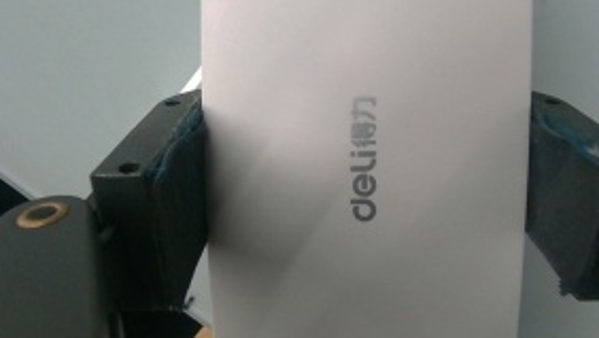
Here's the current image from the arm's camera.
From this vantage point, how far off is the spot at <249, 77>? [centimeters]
9.1
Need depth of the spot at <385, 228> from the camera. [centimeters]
9.1
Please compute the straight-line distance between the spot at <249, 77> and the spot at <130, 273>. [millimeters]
41
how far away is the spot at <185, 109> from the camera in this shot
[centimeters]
9.2
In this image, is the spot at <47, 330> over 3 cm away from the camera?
yes
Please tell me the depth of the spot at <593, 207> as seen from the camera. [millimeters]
65
